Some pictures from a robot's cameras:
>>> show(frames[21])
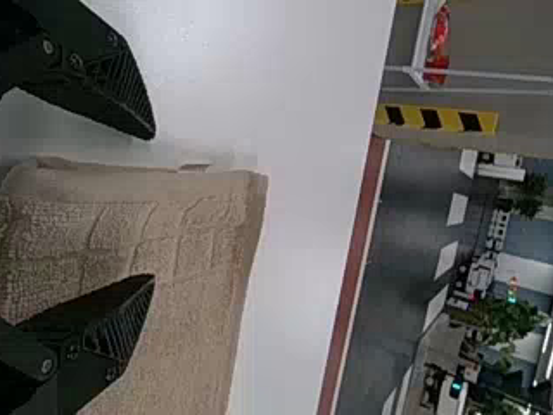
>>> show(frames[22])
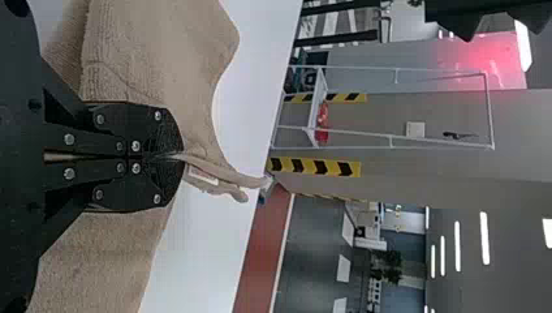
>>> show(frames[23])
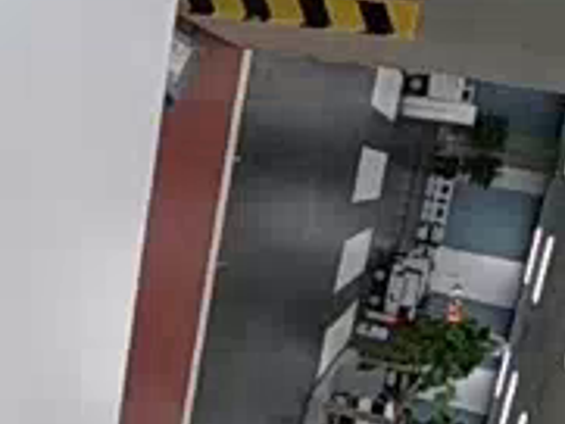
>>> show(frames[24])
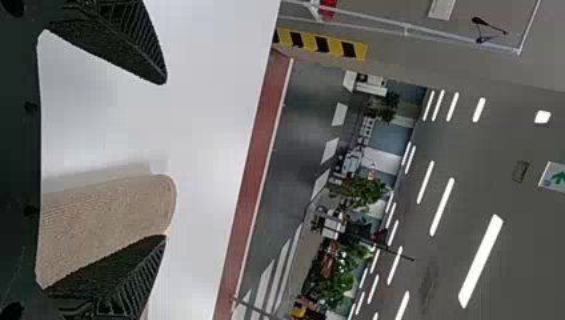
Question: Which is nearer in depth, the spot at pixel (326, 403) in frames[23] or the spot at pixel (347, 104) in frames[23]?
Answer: spot at pixel (347, 104) in frames[23]

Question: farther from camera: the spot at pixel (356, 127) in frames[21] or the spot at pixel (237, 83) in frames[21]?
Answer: spot at pixel (356, 127) in frames[21]

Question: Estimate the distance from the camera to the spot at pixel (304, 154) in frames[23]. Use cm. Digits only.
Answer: 458.8

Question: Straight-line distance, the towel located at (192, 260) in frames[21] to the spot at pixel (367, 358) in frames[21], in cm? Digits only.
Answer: 398.3

